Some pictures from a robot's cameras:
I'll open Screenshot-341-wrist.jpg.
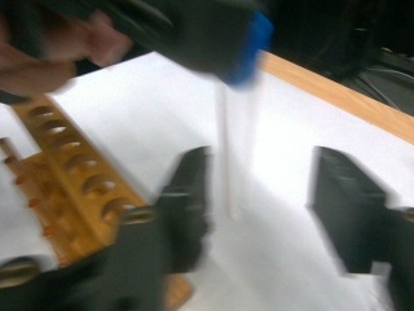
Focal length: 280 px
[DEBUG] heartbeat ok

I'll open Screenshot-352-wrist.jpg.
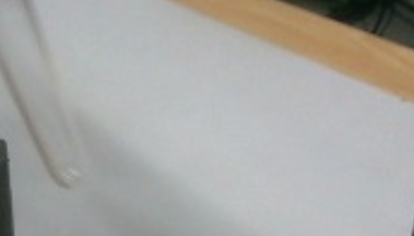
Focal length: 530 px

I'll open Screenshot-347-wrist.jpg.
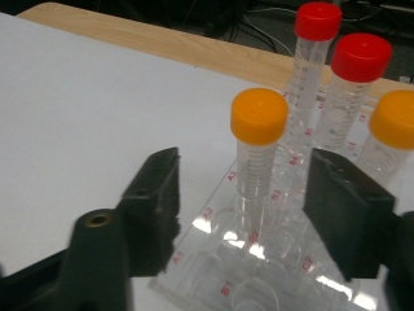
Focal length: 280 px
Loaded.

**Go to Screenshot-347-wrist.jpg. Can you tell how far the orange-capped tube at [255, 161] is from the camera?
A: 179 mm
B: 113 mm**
B

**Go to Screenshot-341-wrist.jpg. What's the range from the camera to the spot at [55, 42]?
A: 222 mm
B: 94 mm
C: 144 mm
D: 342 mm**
C

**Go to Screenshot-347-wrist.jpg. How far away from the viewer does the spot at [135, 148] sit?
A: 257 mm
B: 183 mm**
A

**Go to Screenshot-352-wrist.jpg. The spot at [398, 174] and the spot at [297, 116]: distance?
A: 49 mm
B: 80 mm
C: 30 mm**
B

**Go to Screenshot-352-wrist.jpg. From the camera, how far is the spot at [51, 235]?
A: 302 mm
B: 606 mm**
A

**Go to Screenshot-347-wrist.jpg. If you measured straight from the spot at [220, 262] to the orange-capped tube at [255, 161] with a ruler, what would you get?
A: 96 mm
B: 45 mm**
B

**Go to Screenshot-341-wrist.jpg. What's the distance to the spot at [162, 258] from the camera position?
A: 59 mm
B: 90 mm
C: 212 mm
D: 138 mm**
A

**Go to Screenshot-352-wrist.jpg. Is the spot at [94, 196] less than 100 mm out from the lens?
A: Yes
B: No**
B

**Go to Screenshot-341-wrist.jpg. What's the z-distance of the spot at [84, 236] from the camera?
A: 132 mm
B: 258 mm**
B

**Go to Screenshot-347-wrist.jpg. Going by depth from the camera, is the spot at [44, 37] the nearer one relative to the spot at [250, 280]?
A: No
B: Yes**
A

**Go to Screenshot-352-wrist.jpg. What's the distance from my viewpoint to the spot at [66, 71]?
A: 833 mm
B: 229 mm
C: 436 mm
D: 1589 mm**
C

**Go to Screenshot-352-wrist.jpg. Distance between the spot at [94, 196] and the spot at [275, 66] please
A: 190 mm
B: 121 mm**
A

